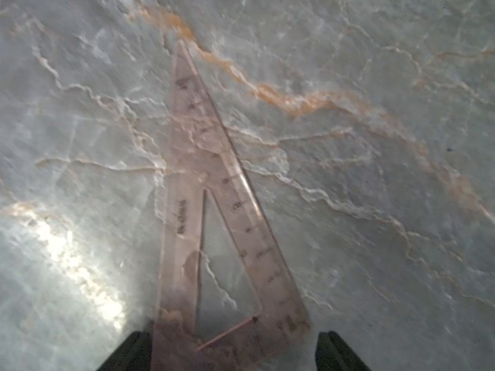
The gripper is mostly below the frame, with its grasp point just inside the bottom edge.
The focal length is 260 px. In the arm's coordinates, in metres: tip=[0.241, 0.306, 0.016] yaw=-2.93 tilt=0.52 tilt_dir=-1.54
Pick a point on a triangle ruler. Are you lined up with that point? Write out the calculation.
Triangle ruler: at (195, 365)
Spot straight below the gripper: (231, 341)
Offset right in the image ≈ -0.014 m
Offset up in the image ≈ -0.007 m
Image right, in the arm's axes = (cos(yaw), sin(yaw)) = (cos(-2.93), sin(-2.93)) = (-0.978, -0.210)
Image up, in the arm's axes = (-sin(yaw), cos(yaw)) = (0.210, -0.978)
Move = offset right × image right + offset up × image up = -0.014 × (-0.978, -0.210) + (-0.007) × (0.210, -0.978) = (0.012, 0.010) m
Goal = tip + move = (0.241, 0.306) + (0.012, 0.010) = (0.253, 0.316) m
Length of the move = √(0.012² + 0.010²) = 0.016 m
Lined up (within 0.02 m)? 0.016 < 0.02, so yes
